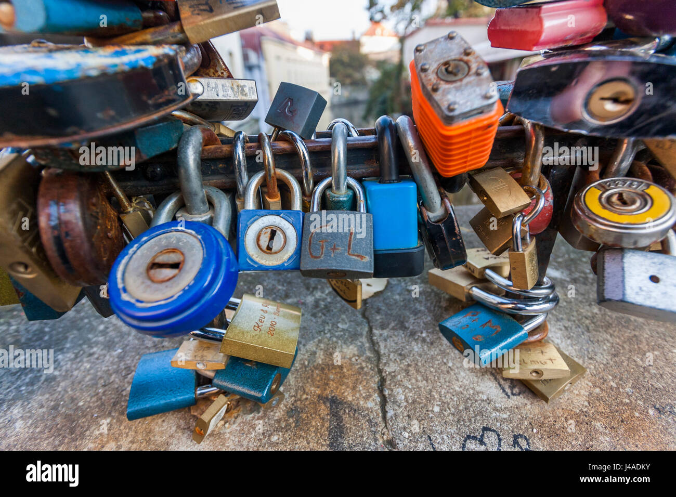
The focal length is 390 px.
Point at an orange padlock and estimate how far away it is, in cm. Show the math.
Pixel: (454, 104)
Edges: (442, 36), (465, 172)
Apparent size = √((465 - 442)² + (172 - 36)²) = 138 px
Actual size ≈ 6.6 cm
Distance = focal length · actual size / apparent size = 390 · 6.6 / 138 = 18.7 cm
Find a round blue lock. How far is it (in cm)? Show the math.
Pixel: (173, 279)
Edges: (112, 308), (231, 249)
Apparent size = √((231 - 112)² + (308 - 249)²) = 133 px
Actual size ≈ 6.5 cm
Distance = focal length · actual size / apparent size = 390 · 6.5 / 133 = 19.1 cm
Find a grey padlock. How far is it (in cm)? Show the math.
Pixel: (337, 239)
Edges: (334, 278), (349, 177)
Apparent size = √((349 - 334)² + (278 - 177)²) = 102 px
Actual size ≈ 5.6 cm
Distance = focal length · actual size / apparent size = 390 · 5.6 / 102 = 21.4 cm
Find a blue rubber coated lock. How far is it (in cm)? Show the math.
Pixel: (270, 225)
Edges: (267, 136), (268, 270)
Apparent size = √((268 - 267)² + (270 - 136)²) = 134 px
Actual size ≈ 7.5 cm
Distance = focal length · actual size / apparent size = 390 · 7.5 / 134 = 21.8 cm
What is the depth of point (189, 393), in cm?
26.9
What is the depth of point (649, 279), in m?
0.204
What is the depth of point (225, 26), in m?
0.203
